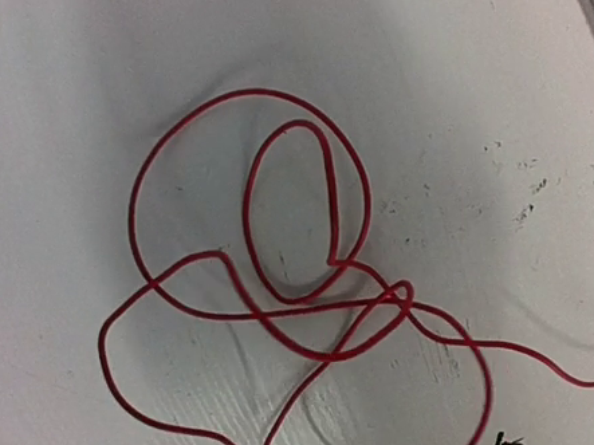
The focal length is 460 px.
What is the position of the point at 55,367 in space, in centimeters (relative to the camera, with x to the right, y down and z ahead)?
(-9.6, 5.6, 15.9)

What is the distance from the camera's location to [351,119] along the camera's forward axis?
0.470 ft

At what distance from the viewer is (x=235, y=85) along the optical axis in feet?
0.474

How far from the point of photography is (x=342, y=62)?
14.2 cm

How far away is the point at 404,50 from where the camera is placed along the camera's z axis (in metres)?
0.140

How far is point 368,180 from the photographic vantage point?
0.474ft

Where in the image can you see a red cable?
(258, 91)

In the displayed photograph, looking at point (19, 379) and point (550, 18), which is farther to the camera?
point (19, 379)

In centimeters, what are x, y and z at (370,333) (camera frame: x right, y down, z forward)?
(2.4, 3.7, 14.9)

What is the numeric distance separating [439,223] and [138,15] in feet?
0.409

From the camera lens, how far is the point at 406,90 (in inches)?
5.55

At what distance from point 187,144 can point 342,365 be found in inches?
3.56

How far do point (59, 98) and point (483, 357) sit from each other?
0.582ft

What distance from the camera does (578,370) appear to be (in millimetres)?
146

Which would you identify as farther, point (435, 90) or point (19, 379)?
point (19, 379)

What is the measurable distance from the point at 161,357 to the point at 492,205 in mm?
126

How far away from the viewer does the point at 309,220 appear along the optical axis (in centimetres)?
14.7
